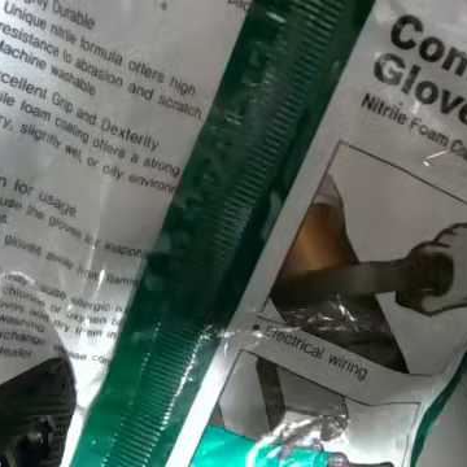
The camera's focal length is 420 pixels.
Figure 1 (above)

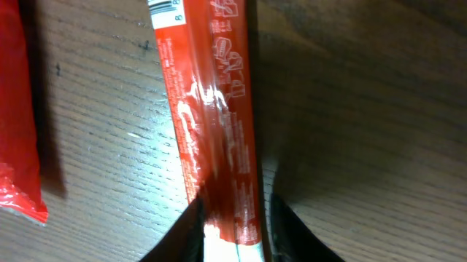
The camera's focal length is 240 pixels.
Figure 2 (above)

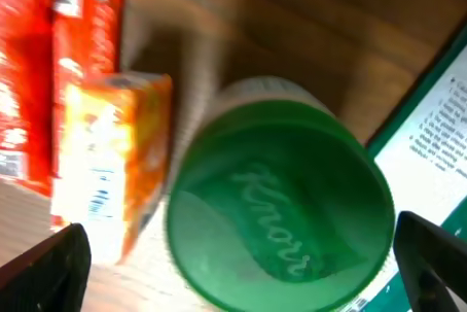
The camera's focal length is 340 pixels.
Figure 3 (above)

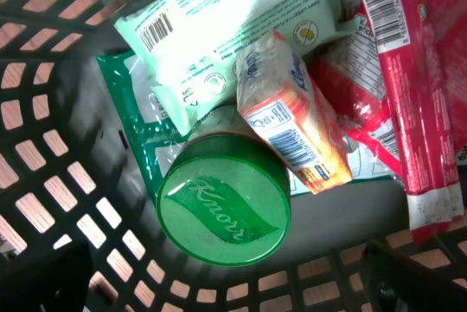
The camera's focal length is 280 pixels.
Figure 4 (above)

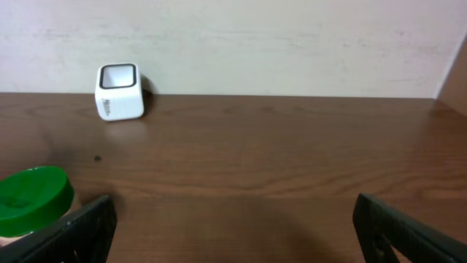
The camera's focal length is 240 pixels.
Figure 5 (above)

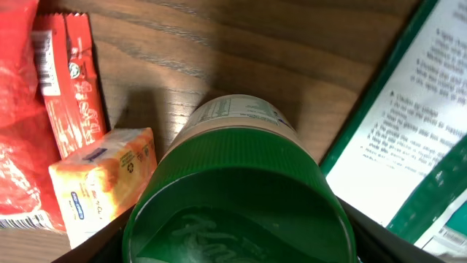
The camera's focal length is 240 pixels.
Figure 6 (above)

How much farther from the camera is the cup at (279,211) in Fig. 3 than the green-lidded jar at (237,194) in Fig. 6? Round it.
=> 3 centimetres.
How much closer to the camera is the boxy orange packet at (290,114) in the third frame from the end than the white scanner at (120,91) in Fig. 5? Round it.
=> 35 centimetres.
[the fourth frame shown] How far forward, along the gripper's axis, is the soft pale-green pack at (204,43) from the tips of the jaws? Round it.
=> 10 centimetres.
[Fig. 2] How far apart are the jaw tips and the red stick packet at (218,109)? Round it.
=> 5 centimetres.
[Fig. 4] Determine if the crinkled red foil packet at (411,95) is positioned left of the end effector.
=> No.
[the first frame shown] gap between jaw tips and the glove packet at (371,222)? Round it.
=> 4 centimetres.
